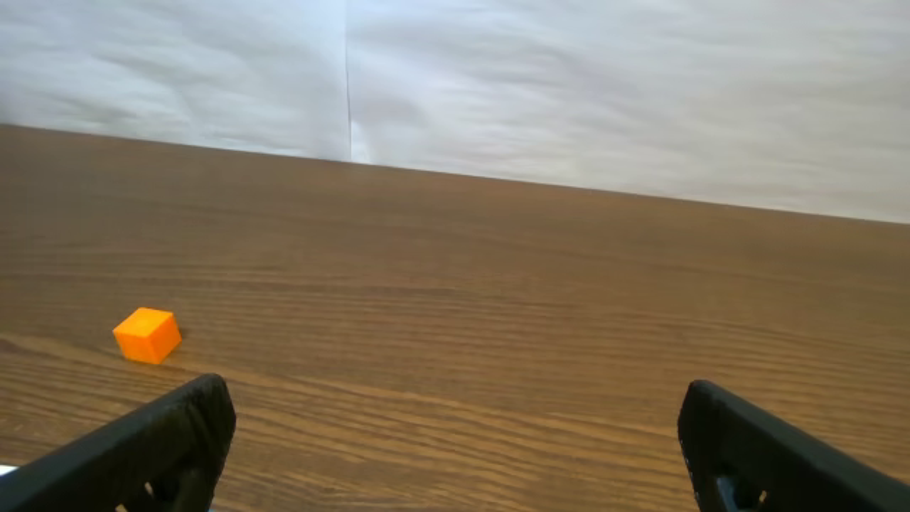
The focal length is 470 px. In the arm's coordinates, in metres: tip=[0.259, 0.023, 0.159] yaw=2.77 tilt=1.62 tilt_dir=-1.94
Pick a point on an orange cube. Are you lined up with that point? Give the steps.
Orange cube: pixel (147, 337)
Where the gripper would land if lowered vertically: below the picture
Offset right in the picture ≈ -0.208 m
Offset up in the picture ≈ 0.154 m
Picture right, in the arm's axes = (cos(yaw), sin(yaw)) = (cos(2.77), sin(2.77)) = (-0.932, 0.363)
Picture up, in the arm's axes = (-sin(yaw), cos(yaw)) = (-0.363, -0.932)
Move = offset right · picture right + offset up · picture up = -0.208 · (-0.932, 0.363) + 0.154 · (-0.363, -0.932) = (0.138, -0.219) m
Target = tip + move = (0.259, 0.023) + (0.138, -0.219) = (0.397, -0.196) m
Length of the move = √(0.138² + (-0.219)²) = 0.259 m
Lined up (within 0.02 m)? 0.259 ≥ 0.02, so no
